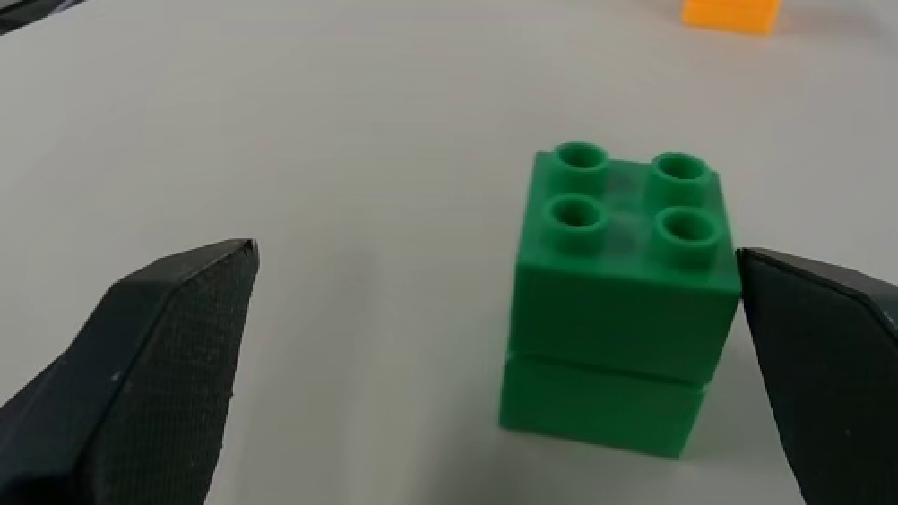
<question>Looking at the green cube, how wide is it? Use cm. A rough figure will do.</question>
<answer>About 3cm</answer>
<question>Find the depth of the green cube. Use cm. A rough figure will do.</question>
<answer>About 10cm</answer>
